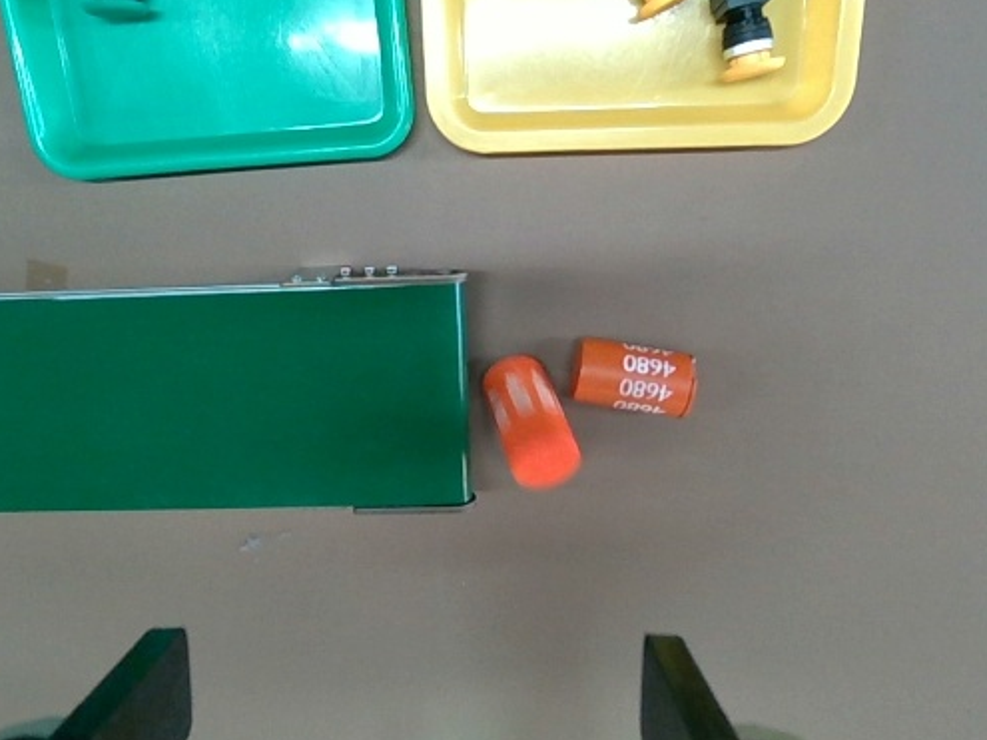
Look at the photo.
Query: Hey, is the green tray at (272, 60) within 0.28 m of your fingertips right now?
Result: No
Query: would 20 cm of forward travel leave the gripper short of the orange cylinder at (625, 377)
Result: Yes
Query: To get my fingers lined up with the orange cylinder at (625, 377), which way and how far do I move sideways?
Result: 116 mm to the right
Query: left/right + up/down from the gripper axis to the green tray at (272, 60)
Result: 118 mm to the left; 223 mm up
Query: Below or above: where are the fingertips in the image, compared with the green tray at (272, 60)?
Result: Below
